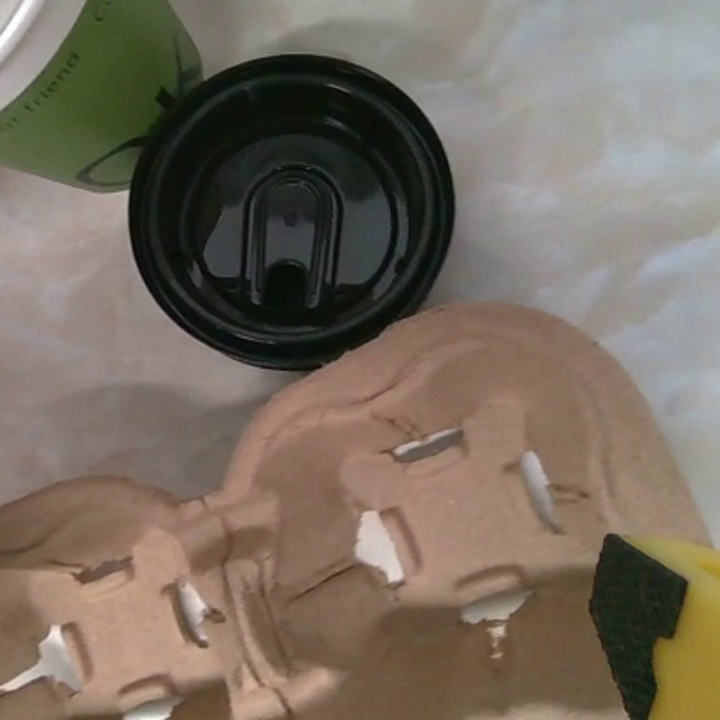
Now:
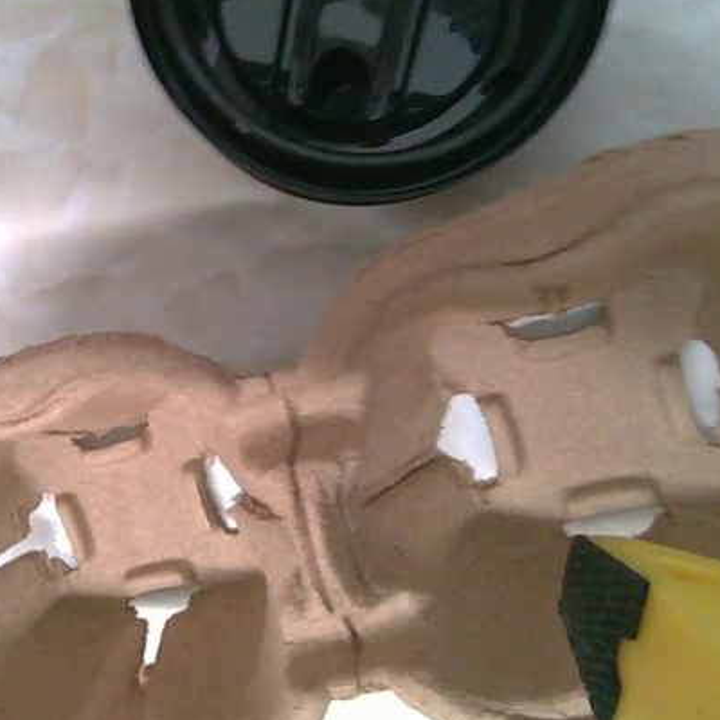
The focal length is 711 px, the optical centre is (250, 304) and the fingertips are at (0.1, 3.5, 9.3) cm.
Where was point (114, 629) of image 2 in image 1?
out of view
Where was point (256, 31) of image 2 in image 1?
[225, 257]
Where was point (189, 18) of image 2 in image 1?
[177, 254]
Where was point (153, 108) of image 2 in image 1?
[160, 318]
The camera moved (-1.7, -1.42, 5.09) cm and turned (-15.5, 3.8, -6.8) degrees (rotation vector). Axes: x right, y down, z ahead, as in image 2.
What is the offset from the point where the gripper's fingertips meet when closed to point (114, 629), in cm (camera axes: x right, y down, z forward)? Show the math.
Match in image 1: out of view, so can't triangulate
Estimated depth ≈ 18.5 cm
Right of the camera = (x - centre x) × depth / focal length = (114 - 250) × 18.5 / 711 = -3.5 cm
Down from the camera = (y - centre y) × depth / focal length = (629 - 304) × 18.5 / 711 = 8.5 cm
From the fingertips = (right, down, depth) - fingertips = (-3.5, 8.5, 18.5) - (0.1, 3.5, 9.3) = (-3.6, 5.0, 9.2) cm
Between the fingers? no
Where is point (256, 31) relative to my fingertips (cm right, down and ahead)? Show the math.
Match in image 1: (225, 257)
Lens distortion: small
With the camera's turn undone = (225, 257) rotated by (15.5, -3.8, 6.8) degrees = (193, 49)
Disparity in x = 193 - 256 = -63 px
Pixels from centre = 193 - 250 = -57 px
Depth = (focal length × move right - pixels from centre × move ahead) / disparity = (711 × (-1.7) - (-57) × 5.09) / (-63) = (-1208.7 - (-290.13)) / (-63) = -918.57 / (-63) = 14.6 cm
Right of the camera = (x - centre x) × depth / focal length = (256 - 250) × 14.6 / 711 = 0.1 cm
Down from the camera = (y - centre y) × depth / focal length = (31 - 304) × 14.6 / 711 = -5.6 cm
From the fingertips = (right, down, depth) - fingertips = (0.1, -5.6, 14.6) - (0.1, 3.5, 9.3) = (0.0, -9.1, 5.3) cm
Between the fingers? no
